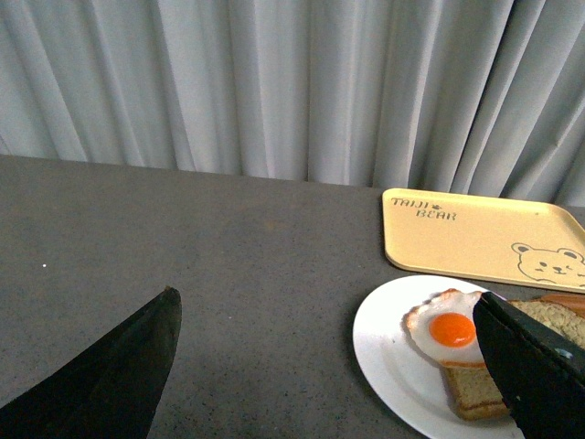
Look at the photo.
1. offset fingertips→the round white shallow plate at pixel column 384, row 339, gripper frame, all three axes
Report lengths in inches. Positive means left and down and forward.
-3.4, 8.8, 7.5
